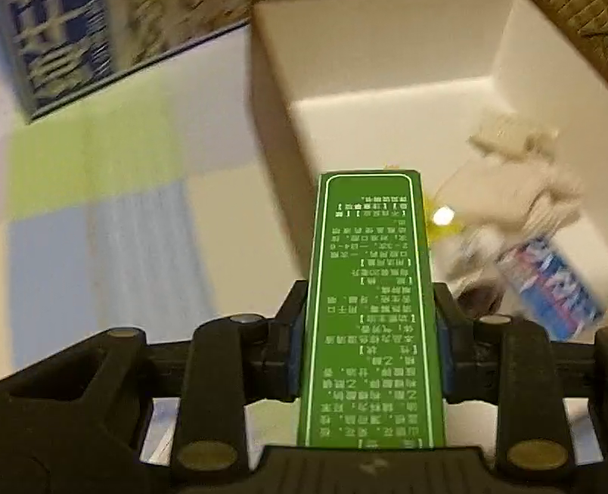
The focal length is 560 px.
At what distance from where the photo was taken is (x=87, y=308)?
14.28 inches

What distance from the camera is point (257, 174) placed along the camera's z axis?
438 mm

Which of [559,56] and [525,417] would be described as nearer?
[525,417]

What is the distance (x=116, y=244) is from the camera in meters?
0.393

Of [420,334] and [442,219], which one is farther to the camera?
[442,219]

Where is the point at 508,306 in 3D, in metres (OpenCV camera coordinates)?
(0.130, 0.041, 0.346)

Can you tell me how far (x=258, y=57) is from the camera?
37.4cm

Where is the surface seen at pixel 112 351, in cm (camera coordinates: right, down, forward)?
(-3.4, 1.9, 9.5)

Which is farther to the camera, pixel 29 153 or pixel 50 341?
pixel 29 153

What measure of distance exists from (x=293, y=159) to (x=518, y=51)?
0.913 ft

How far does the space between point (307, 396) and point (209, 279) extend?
0.279 meters

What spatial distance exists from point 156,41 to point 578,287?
0.412m

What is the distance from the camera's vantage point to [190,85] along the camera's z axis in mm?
491

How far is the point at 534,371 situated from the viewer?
0.271 ft

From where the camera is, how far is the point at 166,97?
0.480 meters

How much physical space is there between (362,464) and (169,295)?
0.325 metres

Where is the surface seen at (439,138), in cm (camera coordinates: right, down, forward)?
(11.7, -9.3, 47.2)

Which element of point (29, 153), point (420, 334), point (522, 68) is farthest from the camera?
point (522, 68)

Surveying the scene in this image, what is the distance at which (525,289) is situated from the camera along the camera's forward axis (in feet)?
1.153

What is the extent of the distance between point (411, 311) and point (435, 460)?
6.2 centimetres

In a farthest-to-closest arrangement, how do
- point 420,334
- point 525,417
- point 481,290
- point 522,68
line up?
point 522,68, point 481,290, point 420,334, point 525,417

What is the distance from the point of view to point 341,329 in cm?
12.3
